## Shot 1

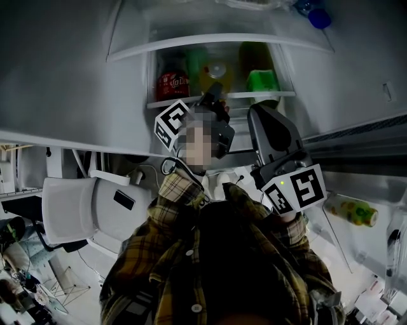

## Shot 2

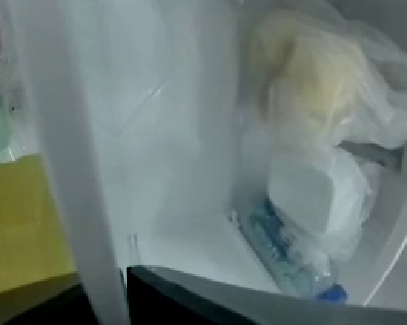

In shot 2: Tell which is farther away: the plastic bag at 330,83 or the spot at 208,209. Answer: Probably the spot at 208,209.
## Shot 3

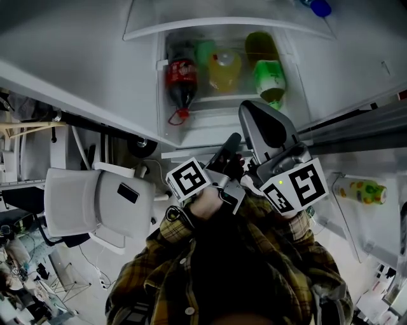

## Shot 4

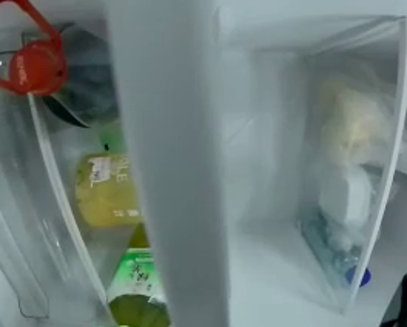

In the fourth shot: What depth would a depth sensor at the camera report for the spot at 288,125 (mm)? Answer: I'd say 491 mm.
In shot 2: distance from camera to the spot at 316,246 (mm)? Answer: Somewhere near 269 mm.
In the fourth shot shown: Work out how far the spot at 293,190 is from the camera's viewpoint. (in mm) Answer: I'd estimate 526 mm.
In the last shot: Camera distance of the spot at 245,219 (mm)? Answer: The spot at 245,219 sits about 546 mm away.
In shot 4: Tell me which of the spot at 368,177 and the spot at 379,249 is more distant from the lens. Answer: The spot at 379,249 is further.
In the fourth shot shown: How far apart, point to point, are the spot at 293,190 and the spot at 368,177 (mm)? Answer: My estimate is 221 mm.
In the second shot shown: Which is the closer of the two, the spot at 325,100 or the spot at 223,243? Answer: The spot at 325,100 is the nearer one.
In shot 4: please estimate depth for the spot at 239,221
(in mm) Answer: It's about 546 mm away.
